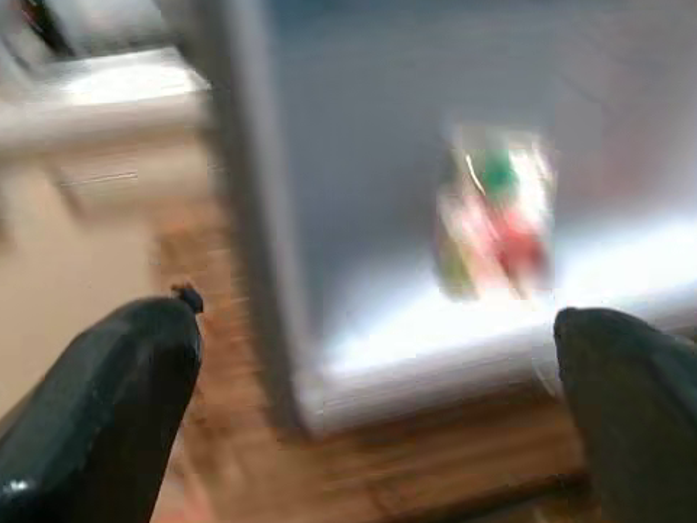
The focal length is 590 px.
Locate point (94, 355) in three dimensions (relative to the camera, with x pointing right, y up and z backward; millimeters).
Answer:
(-31, -11, -71)

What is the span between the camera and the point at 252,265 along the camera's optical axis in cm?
34.9

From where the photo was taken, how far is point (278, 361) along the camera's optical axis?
0.384m

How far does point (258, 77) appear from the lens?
1.028 ft

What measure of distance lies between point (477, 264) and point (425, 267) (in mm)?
82

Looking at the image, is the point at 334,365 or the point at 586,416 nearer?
the point at 586,416

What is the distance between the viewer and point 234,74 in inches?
12.01

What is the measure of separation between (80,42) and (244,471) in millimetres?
789

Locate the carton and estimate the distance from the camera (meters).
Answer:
[496,213], 0.439 meters

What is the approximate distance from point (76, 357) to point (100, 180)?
0.766 m

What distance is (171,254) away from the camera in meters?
0.748

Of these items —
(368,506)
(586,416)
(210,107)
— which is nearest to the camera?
(586,416)

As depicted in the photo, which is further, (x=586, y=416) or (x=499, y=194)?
(x=499, y=194)

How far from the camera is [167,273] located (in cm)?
72.7

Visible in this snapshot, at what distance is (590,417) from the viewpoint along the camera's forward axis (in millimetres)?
93

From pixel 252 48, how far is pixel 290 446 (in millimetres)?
262

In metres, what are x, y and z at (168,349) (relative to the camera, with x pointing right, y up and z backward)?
(-0.026, -0.013, -0.083)

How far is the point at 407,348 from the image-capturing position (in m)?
0.429
